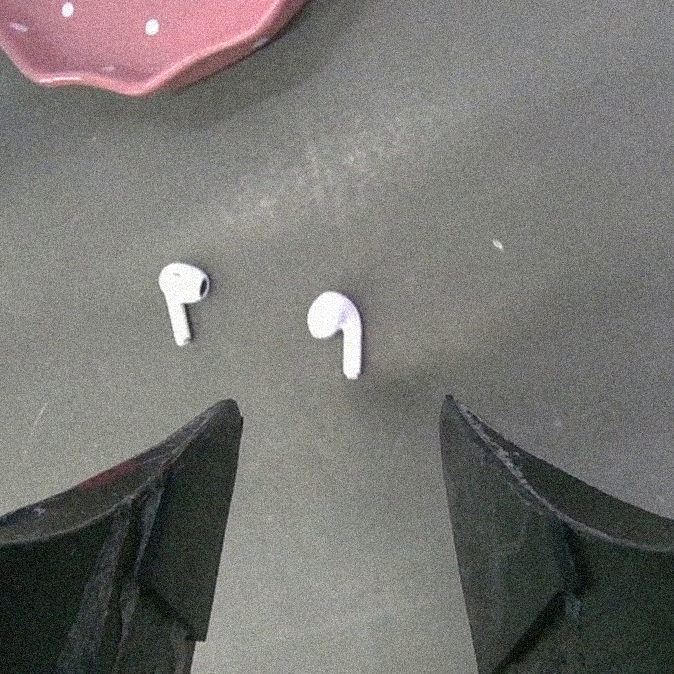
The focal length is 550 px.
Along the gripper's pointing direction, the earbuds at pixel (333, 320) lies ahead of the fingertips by 2.0 inches.
